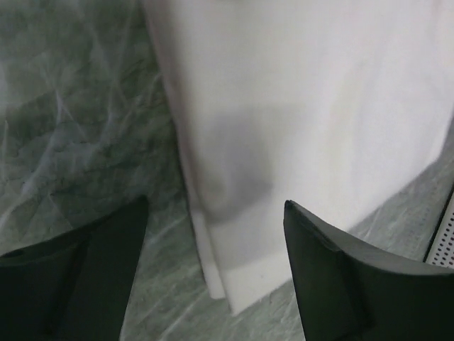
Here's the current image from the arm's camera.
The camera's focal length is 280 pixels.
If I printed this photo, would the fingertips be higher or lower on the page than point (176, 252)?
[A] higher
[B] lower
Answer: A
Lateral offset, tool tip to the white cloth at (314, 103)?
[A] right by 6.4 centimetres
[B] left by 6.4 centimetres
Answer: A
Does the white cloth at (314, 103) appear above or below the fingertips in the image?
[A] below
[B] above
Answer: B
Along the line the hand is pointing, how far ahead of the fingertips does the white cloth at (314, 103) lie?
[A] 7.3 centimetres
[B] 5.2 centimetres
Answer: A
